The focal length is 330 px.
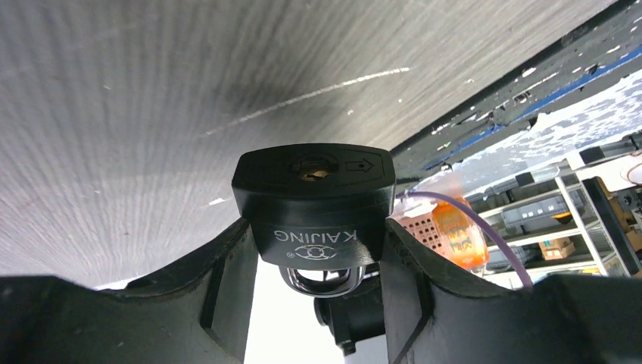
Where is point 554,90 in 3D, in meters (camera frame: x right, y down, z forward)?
(0.141, -0.056, 0.195)

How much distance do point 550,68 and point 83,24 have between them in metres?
0.188

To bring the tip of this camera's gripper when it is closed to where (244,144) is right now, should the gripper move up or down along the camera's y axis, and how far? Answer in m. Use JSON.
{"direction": "up", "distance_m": 0.034}

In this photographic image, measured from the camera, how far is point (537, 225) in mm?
3255

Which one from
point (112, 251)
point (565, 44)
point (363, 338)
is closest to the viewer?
point (565, 44)

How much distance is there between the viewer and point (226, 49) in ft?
0.265

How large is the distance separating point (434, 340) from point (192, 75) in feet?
0.285

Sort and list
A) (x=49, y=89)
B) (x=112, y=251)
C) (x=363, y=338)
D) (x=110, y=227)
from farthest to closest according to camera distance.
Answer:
1. (x=363, y=338)
2. (x=112, y=251)
3. (x=110, y=227)
4. (x=49, y=89)

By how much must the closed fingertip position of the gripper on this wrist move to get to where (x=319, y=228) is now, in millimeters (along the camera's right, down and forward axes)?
(2, -2, -34)

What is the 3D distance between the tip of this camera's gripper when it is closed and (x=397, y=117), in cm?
6.6

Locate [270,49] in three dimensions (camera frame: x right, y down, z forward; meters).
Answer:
(-0.013, -0.035, 0.086)

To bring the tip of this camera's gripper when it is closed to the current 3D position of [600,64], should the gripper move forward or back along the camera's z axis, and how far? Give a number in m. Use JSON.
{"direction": "forward", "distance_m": 0.024}

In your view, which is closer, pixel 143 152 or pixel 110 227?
pixel 143 152

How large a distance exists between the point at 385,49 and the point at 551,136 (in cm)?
31.0

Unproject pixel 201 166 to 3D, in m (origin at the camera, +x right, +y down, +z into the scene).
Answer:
(-0.053, -0.008, 0.147)

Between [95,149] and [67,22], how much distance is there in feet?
0.185

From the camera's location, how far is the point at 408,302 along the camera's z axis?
8.9 cm

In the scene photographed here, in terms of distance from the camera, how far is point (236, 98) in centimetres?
10.3

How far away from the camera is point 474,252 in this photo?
0.683 metres

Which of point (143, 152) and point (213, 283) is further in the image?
point (143, 152)

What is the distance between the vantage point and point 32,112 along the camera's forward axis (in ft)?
0.266

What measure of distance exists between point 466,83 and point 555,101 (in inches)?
4.06

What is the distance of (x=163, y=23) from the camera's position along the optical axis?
0.068 metres

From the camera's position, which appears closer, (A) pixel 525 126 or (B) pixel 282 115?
(B) pixel 282 115

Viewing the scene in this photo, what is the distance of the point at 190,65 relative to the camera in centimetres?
8.3

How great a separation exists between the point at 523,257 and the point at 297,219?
397.3cm

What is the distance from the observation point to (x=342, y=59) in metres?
0.100
